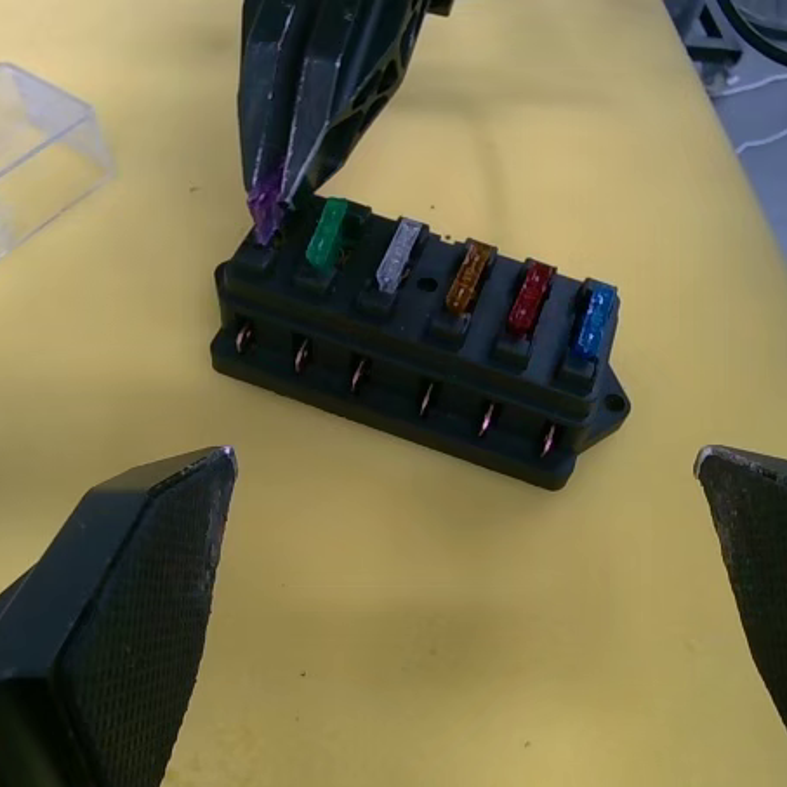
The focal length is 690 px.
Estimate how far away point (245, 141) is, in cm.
15.4
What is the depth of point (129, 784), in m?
0.066
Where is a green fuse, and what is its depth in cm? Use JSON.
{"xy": [325, 242], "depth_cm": 16.0}
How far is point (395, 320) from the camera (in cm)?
16.0
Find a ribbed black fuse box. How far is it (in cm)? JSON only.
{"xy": [468, 351], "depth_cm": 15.8}
